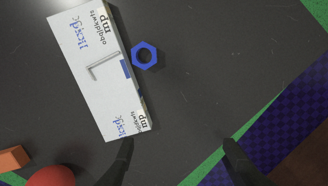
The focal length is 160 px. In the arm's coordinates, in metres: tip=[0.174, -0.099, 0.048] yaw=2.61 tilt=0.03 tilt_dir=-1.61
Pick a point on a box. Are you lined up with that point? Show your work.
Box: pixel (113, 76)
Where the gripper would land: (171, 91)
Offset right in the image: about -0.077 m
Offset up in the image: about 0.025 m
Image right, in the arm's axes = (cos(yaw), sin(yaw)) = (cos(2.61), sin(2.61)) = (-0.862, 0.507)
Image up, in the arm's axes = (-sin(yaw), cos(yaw)) = (-0.507, -0.862)
Move = offset right * image right + offset up * image up = -0.077 * (-0.862, 0.507) + 0.025 * (-0.507, -0.862) = (0.054, -0.061) m
Target = tip + move = (0.174, -0.099) + (0.054, -0.061) = (0.228, -0.160) m
Distance to move = sqrt(0.054^2 + (-0.061)^2) = 0.081 m
Lined up (within 0.02 m)? 0.081 >= 0.02, so no
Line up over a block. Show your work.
Block: pixel (12, 159)
Where the gripper would land: (171, 91)
Offset right in the image: about -0.247 m
Offset up in the image: about -0.106 m
Image right, in the arm's axes = (cos(yaw), sin(yaw)) = (cos(2.61), sin(2.61)) = (-0.862, 0.507)
Image up, in the arm's axes = (-sin(yaw), cos(yaw)) = (-0.507, -0.862)
Move = offset right * image right + offset up * image up = -0.247 * (-0.862, 0.507) + (-0.106) * (-0.507, -0.862) = (0.267, -0.034) m
Target = tip + move = (0.174, -0.099) + (0.267, -0.034) = (0.441, -0.133) m
Distance to move = sqrt(0.267^2 + (-0.034)^2) = 0.269 m
Already lined up (within 0.02 m)? 0.269 >= 0.02, so no
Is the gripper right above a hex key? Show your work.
Hex key: pixel (99, 62)
Where the gripper would land: (171, 91)
Offset right in the image: about -0.092 m
Offset up in the image: about 0.044 m
Image right, in the arm's axes = (cos(yaw), sin(yaw)) = (cos(2.61), sin(2.61)) = (-0.862, 0.507)
Image up, in the arm's axes = (-sin(yaw), cos(yaw)) = (-0.507, -0.862)
Move = offset right * image right + offset up * image up = -0.092 * (-0.862, 0.507) + 0.044 * (-0.507, -0.862) = (0.057, -0.085) m
Target = tip + move = (0.174, -0.099) + (0.057, -0.085) = (0.231, -0.184) m
Distance to move = sqrt(0.057^2 + (-0.085)^2) = 0.102 m
Lined up (within 0.02 m)? 0.102 >= 0.02, so no
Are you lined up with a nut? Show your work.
Nut: pixel (136, 58)
Where the gripper would land: (171, 91)
Offset right in the image: about -0.048 m
Offset up in the image: about 0.047 m
Image right, in the arm's axes = (cos(yaw), sin(yaw)) = (cos(2.61), sin(2.61)) = (-0.862, 0.507)
Image up, in the arm's axes = (-sin(yaw), cos(yaw)) = (-0.507, -0.862)
Move = offset right * image right + offset up * image up = -0.048 * (-0.862, 0.507) + 0.047 * (-0.507, -0.862) = (0.018, -0.065) m
Target = tip + move = (0.174, -0.099) + (0.018, -0.065) = (0.192, -0.164) m
Distance to move = sqrt(0.018^2 + (-0.065)^2) = 0.067 m
Lined up (within 0.02 m)? 0.067 >= 0.02, so no
